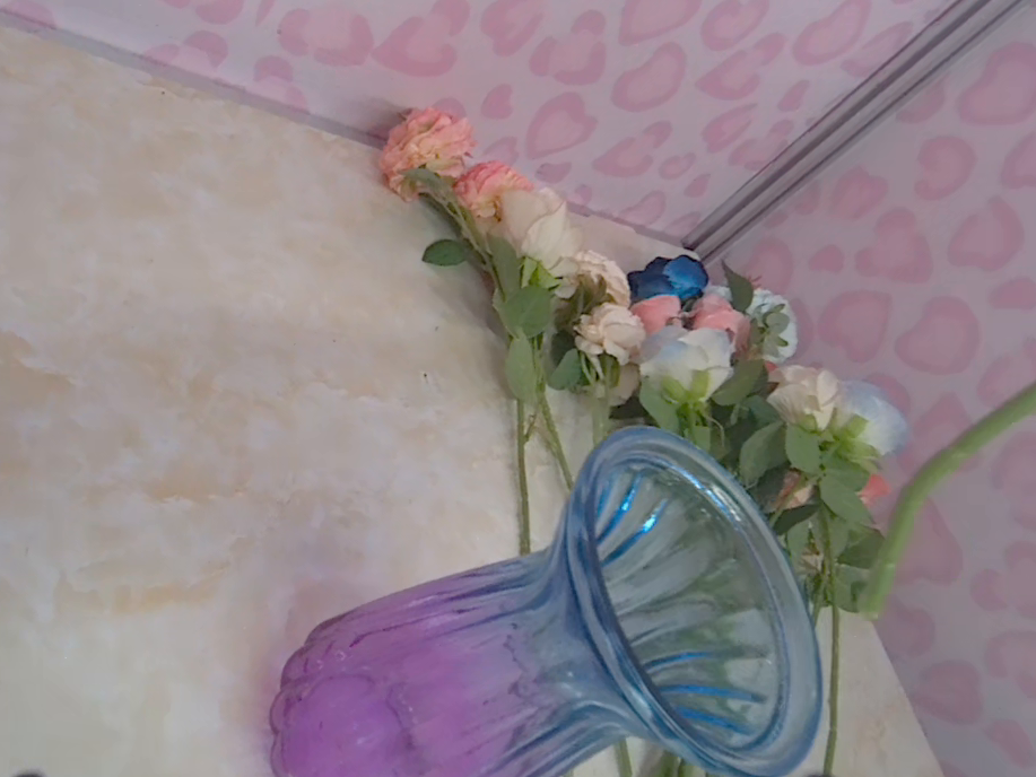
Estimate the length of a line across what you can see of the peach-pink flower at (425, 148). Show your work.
True span ≈ 7.8 cm
Endpoints: (380, 171), (471, 125)
Span in the image = √((471 - 380)² + (171 - 125)²) = 102 px
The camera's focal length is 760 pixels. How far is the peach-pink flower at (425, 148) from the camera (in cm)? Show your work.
Distance from the camera = focal length · true span / span in the image = 760 · 7.8 / 102 = 58.1 cm
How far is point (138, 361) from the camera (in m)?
0.414
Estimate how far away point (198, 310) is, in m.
0.452
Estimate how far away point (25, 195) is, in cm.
42.5
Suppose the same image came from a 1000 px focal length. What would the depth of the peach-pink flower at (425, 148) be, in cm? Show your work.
Distance from the camera = focal length · true span / span in the image = 1000 · 7.8 / 102 = 76.5 cm
